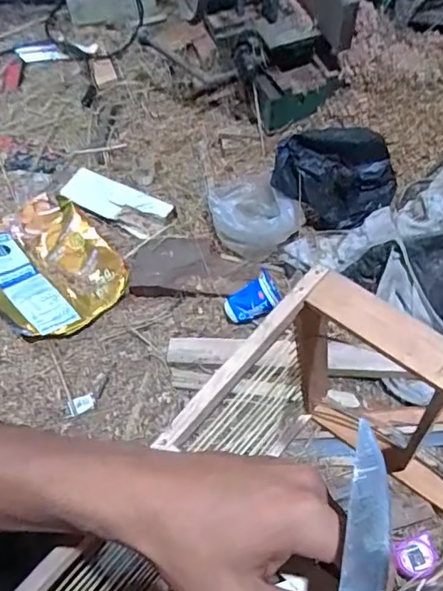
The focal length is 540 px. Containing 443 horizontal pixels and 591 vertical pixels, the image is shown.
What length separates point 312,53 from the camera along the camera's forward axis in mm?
1068

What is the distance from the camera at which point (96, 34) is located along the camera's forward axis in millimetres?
1345

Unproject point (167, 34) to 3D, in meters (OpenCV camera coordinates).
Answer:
(-0.115, -0.557, 1.334)

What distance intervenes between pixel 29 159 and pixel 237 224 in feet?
1.578

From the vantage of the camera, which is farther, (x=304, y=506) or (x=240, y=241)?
(x=240, y=241)

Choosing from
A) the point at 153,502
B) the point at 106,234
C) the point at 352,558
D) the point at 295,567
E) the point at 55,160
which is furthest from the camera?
the point at 55,160

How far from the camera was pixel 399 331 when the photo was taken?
31.3cm

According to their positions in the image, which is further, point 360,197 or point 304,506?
point 360,197

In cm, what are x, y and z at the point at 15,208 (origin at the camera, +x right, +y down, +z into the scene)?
(-37.6, -14.7, 106.4)

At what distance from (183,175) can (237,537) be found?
3.141ft

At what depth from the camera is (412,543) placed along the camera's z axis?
702mm

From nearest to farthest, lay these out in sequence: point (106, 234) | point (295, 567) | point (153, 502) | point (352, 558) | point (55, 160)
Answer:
point (352, 558) → point (153, 502) → point (295, 567) → point (106, 234) → point (55, 160)

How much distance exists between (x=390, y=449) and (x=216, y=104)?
0.882 m

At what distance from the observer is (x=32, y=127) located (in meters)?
1.226

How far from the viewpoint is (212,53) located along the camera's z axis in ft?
4.073

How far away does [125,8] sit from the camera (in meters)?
1.335

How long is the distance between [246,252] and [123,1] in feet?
2.317

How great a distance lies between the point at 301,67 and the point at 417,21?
0.337 metres

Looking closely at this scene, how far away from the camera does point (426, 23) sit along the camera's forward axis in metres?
1.235

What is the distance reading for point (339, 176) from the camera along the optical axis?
3.117 ft

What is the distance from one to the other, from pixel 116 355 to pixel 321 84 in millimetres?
609

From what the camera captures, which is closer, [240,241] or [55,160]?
[240,241]

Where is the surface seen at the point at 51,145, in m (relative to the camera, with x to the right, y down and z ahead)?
(-0.340, -0.289, 1.193)
